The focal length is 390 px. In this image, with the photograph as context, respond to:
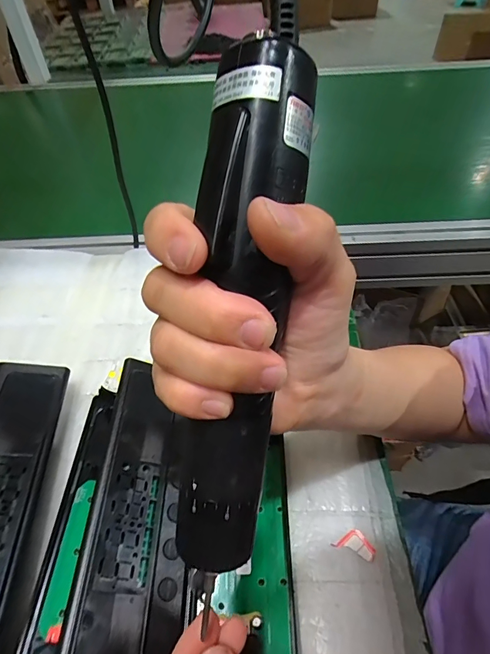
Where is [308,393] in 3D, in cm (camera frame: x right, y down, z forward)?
(2.8, 2.9, 17.3)

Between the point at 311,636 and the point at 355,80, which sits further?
the point at 355,80

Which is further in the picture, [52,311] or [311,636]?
[52,311]

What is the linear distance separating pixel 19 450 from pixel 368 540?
0.256 meters

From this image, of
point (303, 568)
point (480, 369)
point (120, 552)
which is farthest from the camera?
point (480, 369)

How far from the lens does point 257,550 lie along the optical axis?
0.872 ft

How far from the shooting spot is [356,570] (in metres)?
0.264

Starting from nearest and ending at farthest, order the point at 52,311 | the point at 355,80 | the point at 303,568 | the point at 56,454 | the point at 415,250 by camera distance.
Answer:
the point at 303,568, the point at 56,454, the point at 52,311, the point at 415,250, the point at 355,80

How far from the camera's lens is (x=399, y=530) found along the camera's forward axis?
28.4 cm

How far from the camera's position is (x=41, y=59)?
92.2cm

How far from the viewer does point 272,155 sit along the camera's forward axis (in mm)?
134

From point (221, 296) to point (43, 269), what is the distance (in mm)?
424

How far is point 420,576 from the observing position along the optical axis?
1.362 ft

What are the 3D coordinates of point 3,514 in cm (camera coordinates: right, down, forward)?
(-15.5, 12.0, 25.3)

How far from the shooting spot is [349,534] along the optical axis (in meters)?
0.276

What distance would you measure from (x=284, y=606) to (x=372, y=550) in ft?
0.234

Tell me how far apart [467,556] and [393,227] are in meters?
0.371

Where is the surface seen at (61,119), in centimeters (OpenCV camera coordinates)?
(-47.1, -53.3, 101.5)

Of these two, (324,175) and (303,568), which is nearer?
(303,568)

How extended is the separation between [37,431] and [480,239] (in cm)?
52.3

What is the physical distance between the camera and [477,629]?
32.0 centimetres

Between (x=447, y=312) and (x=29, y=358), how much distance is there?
1.140 metres

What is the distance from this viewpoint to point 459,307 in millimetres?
1157
